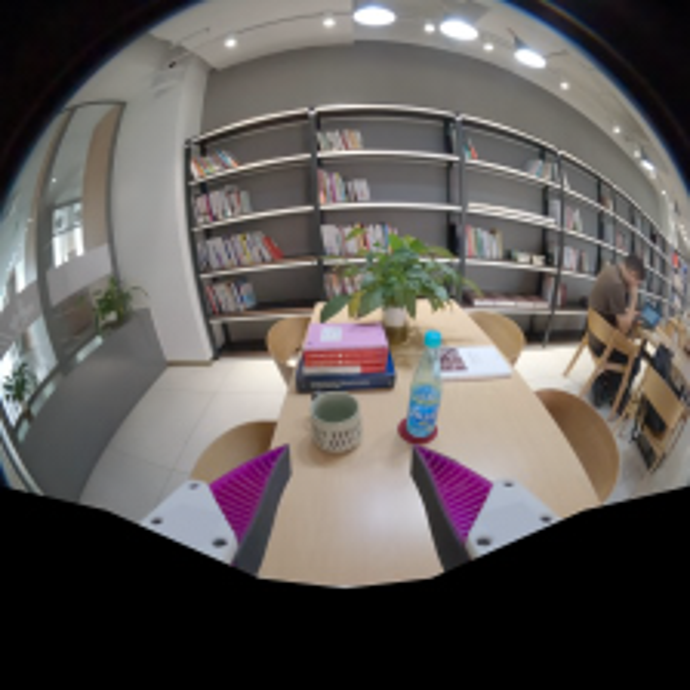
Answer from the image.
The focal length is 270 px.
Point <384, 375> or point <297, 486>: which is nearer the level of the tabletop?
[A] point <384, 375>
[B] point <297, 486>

[B]

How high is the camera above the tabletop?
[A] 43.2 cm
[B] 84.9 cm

[A]

